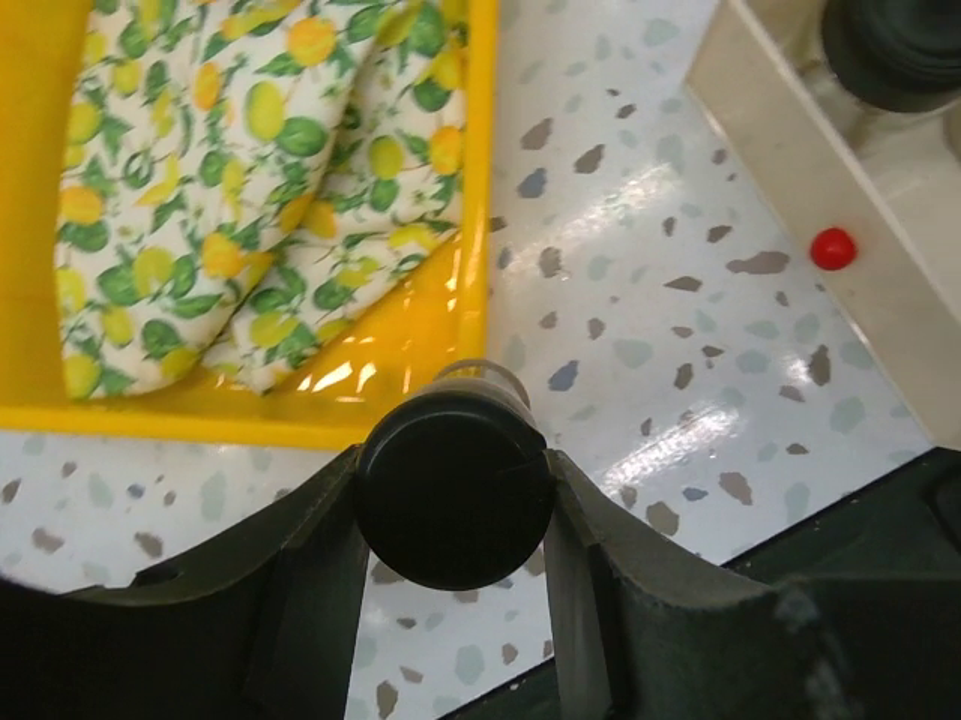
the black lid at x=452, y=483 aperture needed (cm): 4.0
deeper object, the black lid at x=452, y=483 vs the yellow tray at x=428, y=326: yellow tray
